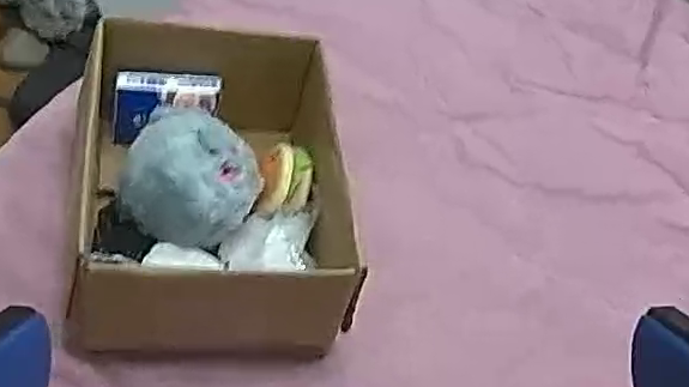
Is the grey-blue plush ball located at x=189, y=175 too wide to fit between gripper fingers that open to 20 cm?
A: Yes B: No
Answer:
B
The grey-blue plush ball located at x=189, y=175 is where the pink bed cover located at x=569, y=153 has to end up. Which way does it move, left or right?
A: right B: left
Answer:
B
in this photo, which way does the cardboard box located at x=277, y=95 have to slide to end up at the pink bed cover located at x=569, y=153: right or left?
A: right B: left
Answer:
A
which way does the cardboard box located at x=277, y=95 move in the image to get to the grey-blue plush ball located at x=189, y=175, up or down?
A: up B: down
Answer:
B
